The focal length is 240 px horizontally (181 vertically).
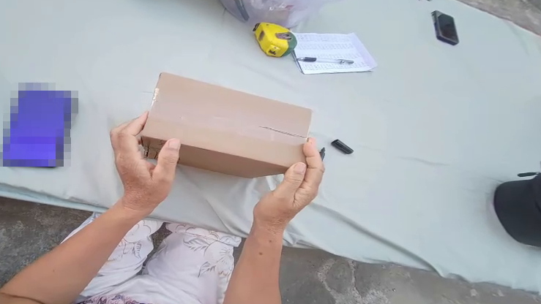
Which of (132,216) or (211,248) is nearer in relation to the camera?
(132,216)

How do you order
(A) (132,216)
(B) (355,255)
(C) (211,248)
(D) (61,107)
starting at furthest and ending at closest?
1. (B) (355,255)
2. (C) (211,248)
3. (D) (61,107)
4. (A) (132,216)

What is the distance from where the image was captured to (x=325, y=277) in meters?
1.00

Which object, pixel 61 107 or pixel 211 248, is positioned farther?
pixel 211 248

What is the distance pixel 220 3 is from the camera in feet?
1.84

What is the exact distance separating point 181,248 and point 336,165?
1.237ft

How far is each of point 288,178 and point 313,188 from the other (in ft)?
0.12

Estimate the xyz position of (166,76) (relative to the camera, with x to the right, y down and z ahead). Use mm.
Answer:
(-120, -119, 262)

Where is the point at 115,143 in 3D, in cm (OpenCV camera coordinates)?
(-16.7, -1.4, 22.5)

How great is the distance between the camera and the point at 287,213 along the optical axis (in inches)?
11.82

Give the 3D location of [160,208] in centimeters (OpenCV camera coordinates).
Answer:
(-17.3, 12.2, 34.4)

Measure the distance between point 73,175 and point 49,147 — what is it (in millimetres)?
69

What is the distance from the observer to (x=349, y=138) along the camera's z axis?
0.59 meters

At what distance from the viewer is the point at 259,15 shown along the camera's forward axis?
1.887 feet

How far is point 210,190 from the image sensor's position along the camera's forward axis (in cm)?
39.2

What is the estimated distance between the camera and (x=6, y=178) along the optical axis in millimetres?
234

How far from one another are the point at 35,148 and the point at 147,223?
238mm

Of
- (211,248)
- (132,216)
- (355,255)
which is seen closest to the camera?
(132,216)

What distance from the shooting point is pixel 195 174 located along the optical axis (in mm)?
396

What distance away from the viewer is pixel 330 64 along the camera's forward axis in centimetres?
65.2

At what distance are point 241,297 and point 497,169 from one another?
2.771 ft

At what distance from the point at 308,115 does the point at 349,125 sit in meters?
0.29

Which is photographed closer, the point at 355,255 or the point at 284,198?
the point at 284,198
